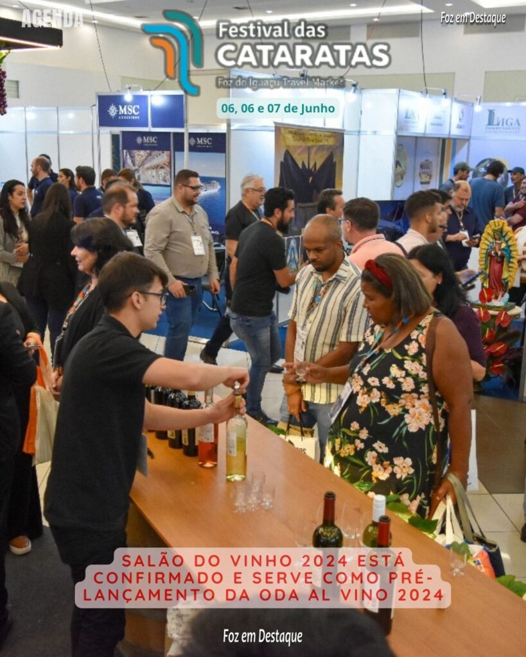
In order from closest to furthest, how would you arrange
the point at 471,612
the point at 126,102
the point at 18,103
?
the point at 471,612 < the point at 126,102 < the point at 18,103

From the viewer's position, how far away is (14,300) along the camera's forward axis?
2.84m

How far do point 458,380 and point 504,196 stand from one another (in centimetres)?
850

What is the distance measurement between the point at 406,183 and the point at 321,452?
7.96 metres

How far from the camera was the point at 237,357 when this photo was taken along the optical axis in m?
6.42

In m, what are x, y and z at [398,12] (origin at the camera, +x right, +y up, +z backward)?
(2.67, 6.24, -13.38)

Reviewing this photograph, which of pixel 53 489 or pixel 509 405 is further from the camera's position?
pixel 509 405

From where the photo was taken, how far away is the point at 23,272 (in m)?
5.05

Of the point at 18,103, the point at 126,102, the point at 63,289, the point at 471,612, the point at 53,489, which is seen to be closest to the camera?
the point at 471,612

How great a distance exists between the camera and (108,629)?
2.07 meters

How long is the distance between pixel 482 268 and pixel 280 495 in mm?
4091

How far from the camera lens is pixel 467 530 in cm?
213

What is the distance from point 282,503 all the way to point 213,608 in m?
1.42

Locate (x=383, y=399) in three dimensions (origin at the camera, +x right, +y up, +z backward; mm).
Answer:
(416, -245, -2340)

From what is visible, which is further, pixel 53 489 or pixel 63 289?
pixel 63 289

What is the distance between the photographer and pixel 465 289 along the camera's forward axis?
138 inches

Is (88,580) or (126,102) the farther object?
(126,102)

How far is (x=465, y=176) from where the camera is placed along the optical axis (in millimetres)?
9258

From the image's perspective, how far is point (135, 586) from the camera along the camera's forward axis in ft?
6.77

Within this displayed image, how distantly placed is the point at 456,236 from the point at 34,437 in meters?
4.77

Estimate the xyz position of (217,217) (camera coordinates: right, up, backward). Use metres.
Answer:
(-0.54, 1.31, -8.03)

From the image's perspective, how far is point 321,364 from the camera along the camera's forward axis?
3150 mm

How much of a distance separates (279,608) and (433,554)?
1.27 meters
